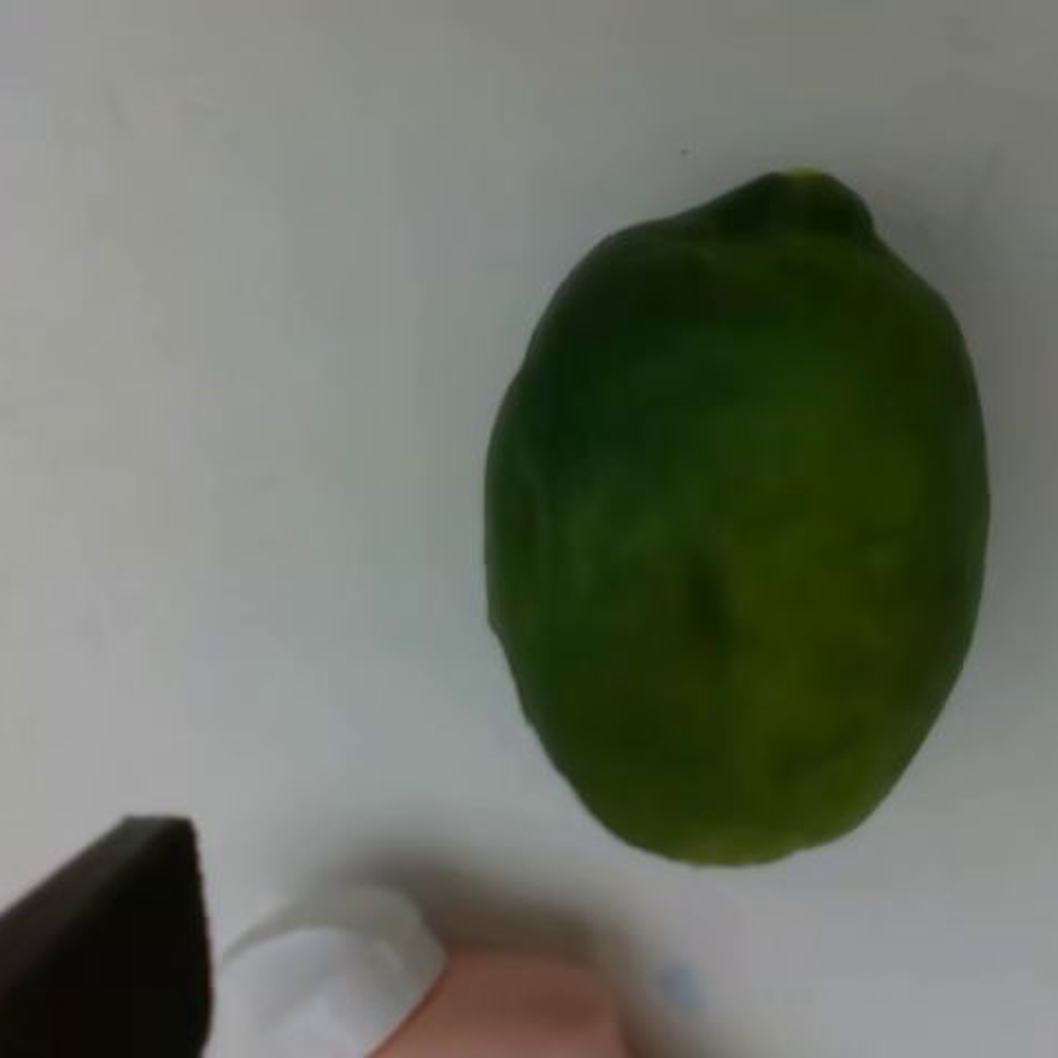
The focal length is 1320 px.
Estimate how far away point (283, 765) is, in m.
0.23
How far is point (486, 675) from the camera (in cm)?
22.4
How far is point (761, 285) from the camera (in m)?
0.17
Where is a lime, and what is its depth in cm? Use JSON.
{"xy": [743, 516], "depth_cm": 16.0}
